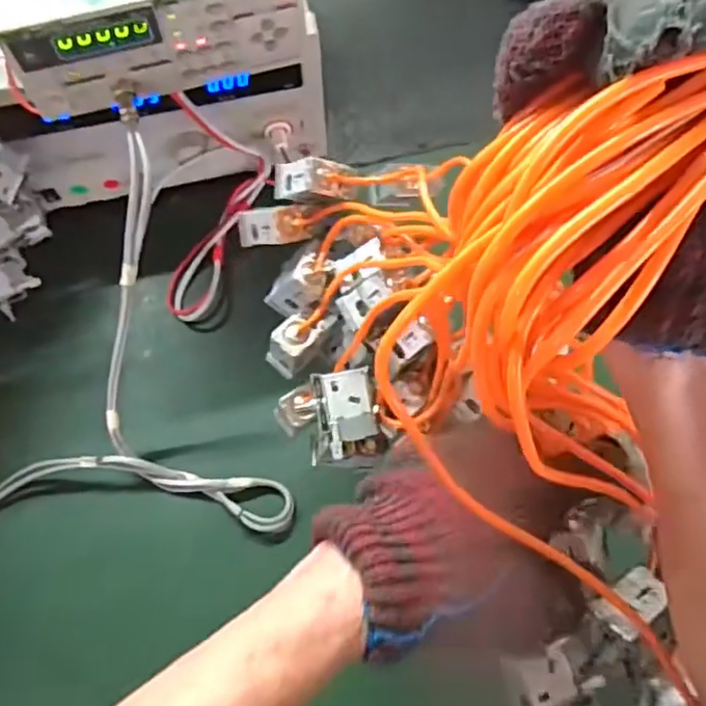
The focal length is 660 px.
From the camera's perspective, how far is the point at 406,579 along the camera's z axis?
0.273 metres

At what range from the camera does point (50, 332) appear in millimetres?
628

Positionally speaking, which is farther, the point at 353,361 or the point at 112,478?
the point at 112,478

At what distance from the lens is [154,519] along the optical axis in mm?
679

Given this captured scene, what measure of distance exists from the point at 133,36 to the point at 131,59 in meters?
0.018

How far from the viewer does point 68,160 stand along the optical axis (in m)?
0.619

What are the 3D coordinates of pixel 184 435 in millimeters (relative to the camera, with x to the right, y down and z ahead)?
(-157, 76, 610)

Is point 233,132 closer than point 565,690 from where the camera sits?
No

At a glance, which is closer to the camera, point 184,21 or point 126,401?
point 184,21

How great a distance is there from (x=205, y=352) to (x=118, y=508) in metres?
0.182

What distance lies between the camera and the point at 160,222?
666mm

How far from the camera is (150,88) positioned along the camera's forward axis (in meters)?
0.489

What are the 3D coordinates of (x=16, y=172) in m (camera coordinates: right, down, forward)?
(-0.292, -0.156, 0.554)

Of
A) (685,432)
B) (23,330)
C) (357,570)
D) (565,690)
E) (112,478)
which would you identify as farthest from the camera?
(23,330)

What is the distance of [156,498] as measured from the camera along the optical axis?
0.679 metres

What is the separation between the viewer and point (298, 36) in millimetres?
487

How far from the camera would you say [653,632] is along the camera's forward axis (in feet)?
0.980

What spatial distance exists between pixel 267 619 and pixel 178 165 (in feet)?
1.569

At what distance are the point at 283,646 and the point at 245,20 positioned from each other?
41.4 cm

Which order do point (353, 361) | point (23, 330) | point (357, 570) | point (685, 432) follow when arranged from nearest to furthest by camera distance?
point (685, 432) < point (357, 570) < point (353, 361) < point (23, 330)

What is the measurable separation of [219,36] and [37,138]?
0.227 m

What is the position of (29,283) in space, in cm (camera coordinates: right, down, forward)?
(-30.3, -6.5, 60.7)

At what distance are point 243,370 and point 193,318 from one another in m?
0.069
